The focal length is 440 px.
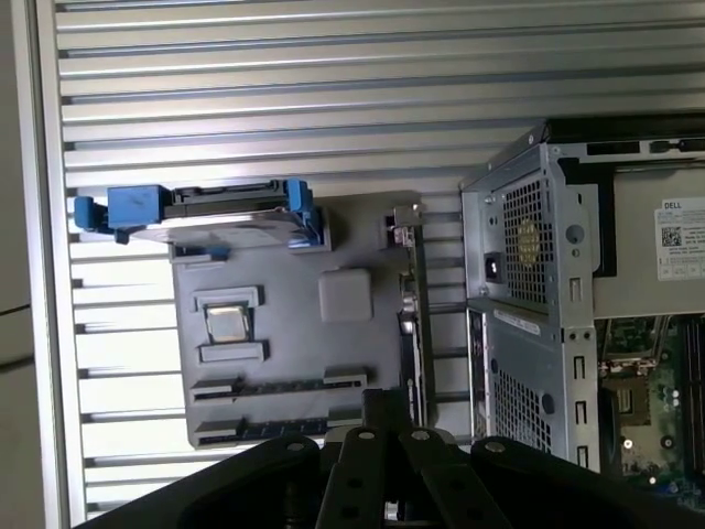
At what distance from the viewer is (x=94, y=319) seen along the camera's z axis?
37.8 cm

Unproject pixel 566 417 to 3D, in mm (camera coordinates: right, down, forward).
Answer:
(104, 72, 210)

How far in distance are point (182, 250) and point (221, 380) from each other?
11.3cm

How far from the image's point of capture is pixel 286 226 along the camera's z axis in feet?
0.859

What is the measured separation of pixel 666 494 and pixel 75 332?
0.533m

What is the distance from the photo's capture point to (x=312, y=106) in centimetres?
37.6

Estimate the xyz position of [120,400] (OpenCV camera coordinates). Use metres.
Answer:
(-0.204, 0.115, 0.379)

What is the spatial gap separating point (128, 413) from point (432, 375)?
10.56 inches

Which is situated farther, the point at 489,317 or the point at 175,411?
the point at 175,411

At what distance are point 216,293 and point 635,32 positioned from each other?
424 millimetres

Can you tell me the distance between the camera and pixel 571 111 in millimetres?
376

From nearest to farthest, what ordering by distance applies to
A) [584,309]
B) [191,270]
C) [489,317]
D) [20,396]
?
[584,309]
[489,317]
[191,270]
[20,396]

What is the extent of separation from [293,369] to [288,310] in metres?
0.051

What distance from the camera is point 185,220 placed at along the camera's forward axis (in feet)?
0.746

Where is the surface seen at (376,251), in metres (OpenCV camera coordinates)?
(0.020, -0.015, 0.371)

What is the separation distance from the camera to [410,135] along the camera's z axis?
1.236ft

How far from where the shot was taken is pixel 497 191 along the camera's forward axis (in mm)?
324

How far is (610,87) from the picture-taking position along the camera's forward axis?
0.375 metres

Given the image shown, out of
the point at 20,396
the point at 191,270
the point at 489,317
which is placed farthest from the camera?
the point at 20,396

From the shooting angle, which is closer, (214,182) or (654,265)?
(654,265)

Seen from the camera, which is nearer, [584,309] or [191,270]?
[584,309]

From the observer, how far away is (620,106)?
375mm

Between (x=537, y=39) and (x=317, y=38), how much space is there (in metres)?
0.191
